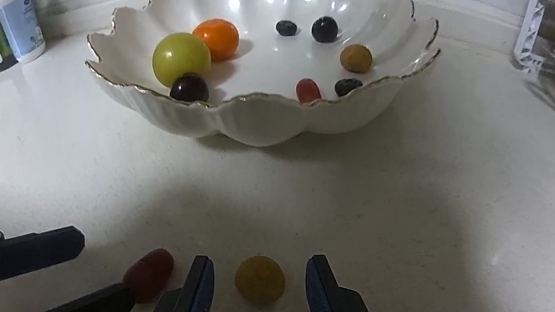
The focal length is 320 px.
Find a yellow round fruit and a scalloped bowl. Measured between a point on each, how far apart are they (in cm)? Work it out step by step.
Yellow round fruit: at (260, 280), depth: about 13.6 cm
Scalloped bowl: at (322, 123), depth: about 16.5 cm
Offset across the image: about 8.2 cm
Depth offset = 16.5 - 13.6 = 2.9 cm
Straight-line distance = sqrt(offset across the image^2 + depth offset^2) = sqrt(8.2^2 + 2.9^2) = 8.7 cm
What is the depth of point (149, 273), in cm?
14.3
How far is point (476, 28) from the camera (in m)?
0.315
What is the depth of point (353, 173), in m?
0.195
